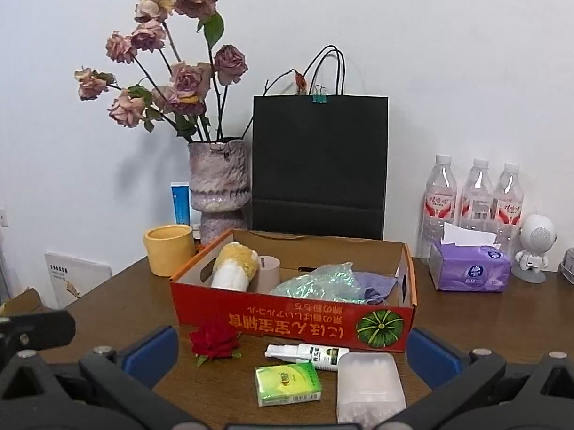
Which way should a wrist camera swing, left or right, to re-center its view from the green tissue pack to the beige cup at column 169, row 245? left
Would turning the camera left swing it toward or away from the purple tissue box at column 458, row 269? away from
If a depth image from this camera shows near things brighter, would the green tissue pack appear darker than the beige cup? no
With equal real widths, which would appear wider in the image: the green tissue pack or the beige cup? the green tissue pack
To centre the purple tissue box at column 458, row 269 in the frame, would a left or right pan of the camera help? right
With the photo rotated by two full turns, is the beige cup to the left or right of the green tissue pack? left
